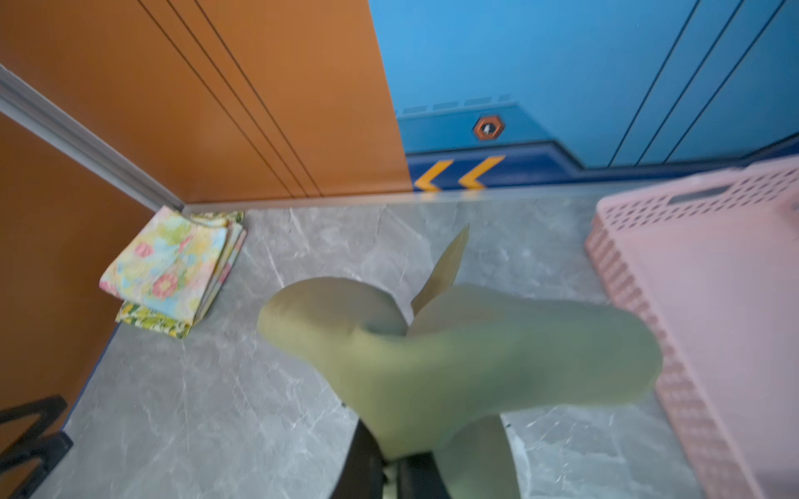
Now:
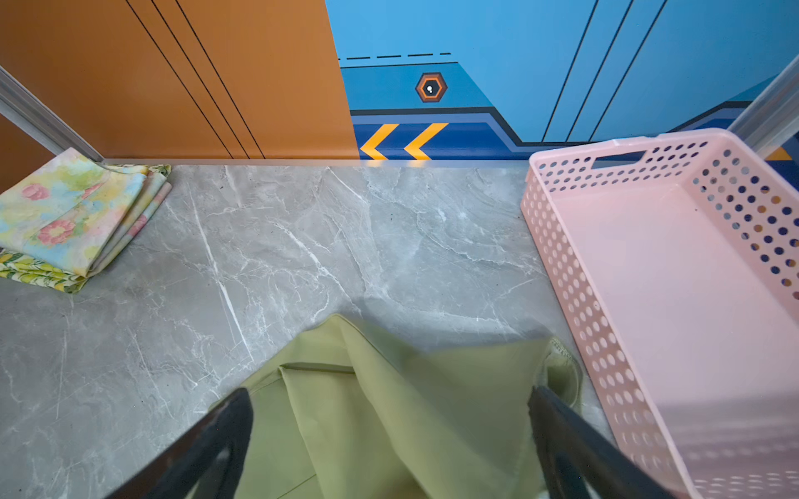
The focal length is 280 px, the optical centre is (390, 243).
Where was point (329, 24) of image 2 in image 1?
[387, 84]
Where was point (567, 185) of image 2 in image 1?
[638, 221]
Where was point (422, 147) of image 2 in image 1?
[478, 178]
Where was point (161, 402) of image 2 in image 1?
[268, 440]
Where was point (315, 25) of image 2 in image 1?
[373, 86]
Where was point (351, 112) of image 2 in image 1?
[406, 154]
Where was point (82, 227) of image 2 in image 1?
[184, 280]
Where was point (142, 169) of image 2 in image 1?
[223, 221]
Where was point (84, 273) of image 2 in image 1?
[190, 322]
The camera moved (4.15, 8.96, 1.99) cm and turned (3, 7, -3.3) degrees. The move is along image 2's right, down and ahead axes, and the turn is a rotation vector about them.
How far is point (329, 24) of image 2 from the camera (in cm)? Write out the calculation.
In image 1: (387, 84)
Lens distortion: small, but non-square pixels can throw off triangulation
Depth by eye ≈ 38.1 cm
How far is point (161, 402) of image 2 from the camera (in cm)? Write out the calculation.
In image 1: (268, 440)
Lens distortion: small, but non-square pixels can throw off triangulation
Depth by eye ≈ 33.7 cm
